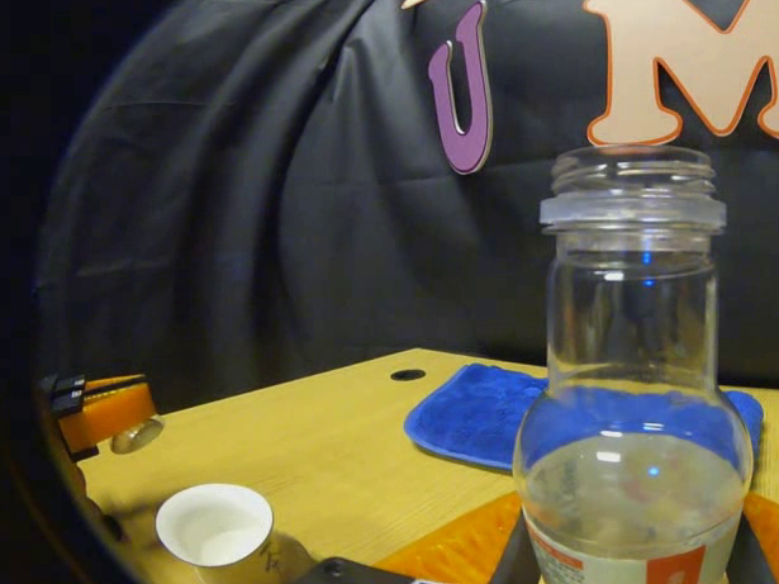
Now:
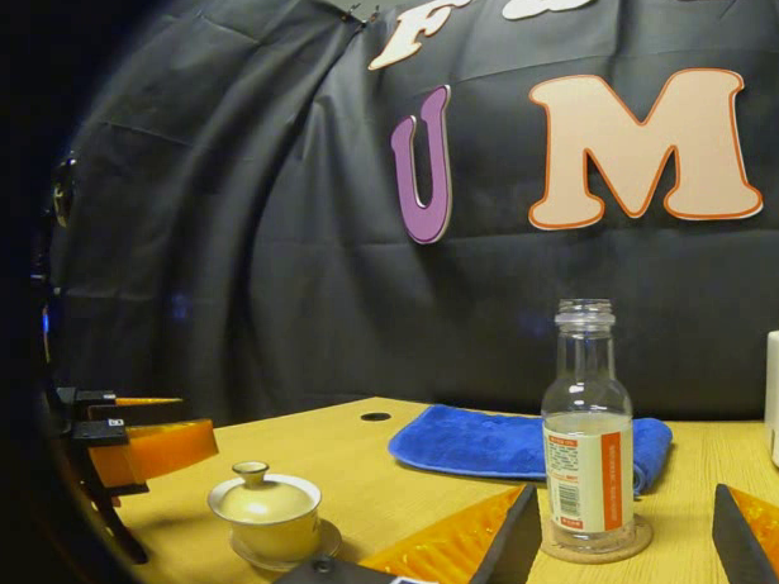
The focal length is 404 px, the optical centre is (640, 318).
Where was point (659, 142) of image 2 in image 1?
[748, 52]
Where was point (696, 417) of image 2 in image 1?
out of view
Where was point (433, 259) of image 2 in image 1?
[478, 192]
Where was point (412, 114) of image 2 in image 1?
[448, 39]
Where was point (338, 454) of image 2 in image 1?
[355, 428]
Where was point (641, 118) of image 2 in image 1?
[723, 26]
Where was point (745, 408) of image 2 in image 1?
out of view
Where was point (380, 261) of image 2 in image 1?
[419, 197]
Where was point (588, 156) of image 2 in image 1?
[659, 66]
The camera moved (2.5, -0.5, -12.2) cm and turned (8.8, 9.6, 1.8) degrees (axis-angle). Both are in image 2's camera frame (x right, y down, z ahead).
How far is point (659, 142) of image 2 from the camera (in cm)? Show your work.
Same point in image 1: (748, 52)
Lens distortion: too large to triangulate
Estimated depth ≈ 59.0 cm
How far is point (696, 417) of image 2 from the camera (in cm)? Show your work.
Same point in image 1: out of view, so can't triangulate
Estimated depth ≈ 63.2 cm
